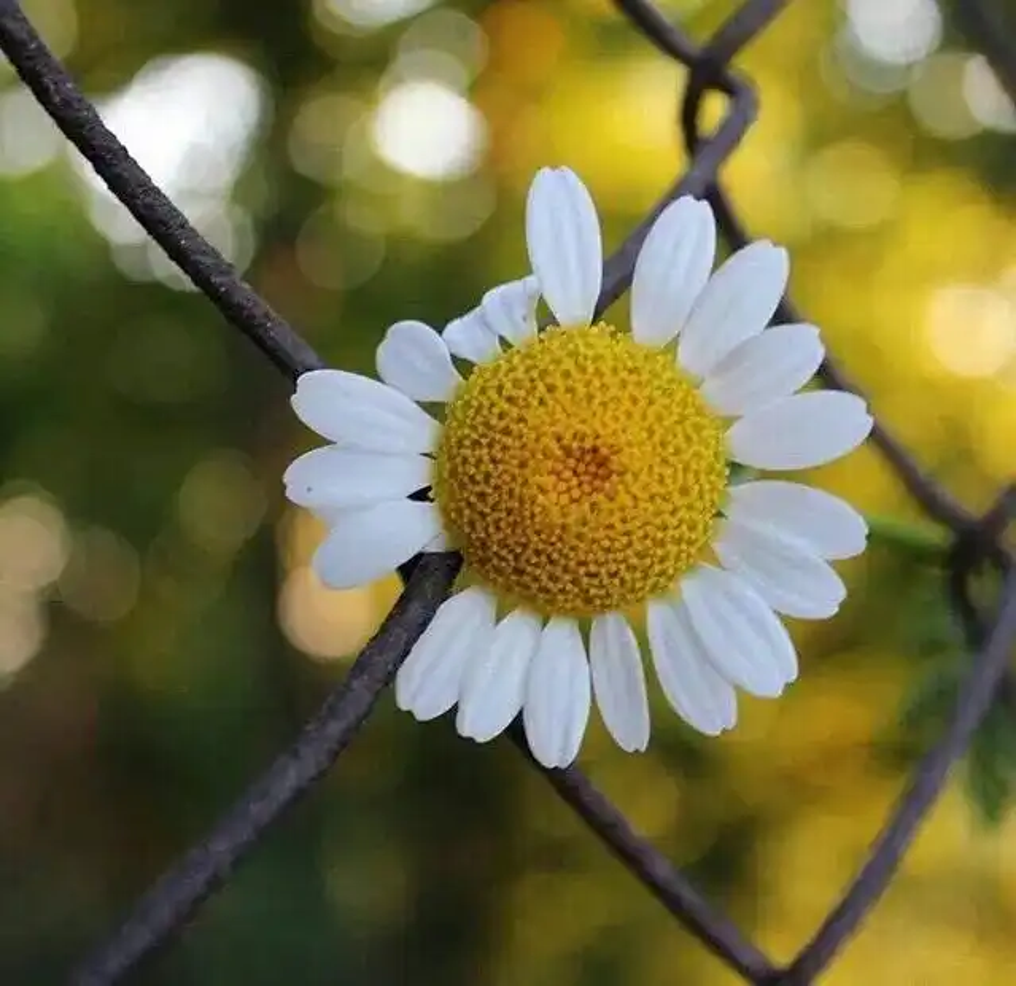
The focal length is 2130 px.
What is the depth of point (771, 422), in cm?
11.9
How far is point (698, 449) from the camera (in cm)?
12.0
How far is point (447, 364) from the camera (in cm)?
11.5
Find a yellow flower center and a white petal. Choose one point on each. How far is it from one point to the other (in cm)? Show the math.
Yellow flower center: pixel (581, 471), depth ≈ 11.6 cm
White petal: pixel (565, 245), depth ≈ 11.7 cm
Offset in the image plane ≈ 1.2 cm
Depth offset = 11.7 − 11.6 = 0.1 cm
Total distance = √(offset in the image plane² + depth offset²) = √(1.2² + 0.1²) = 1.2 cm
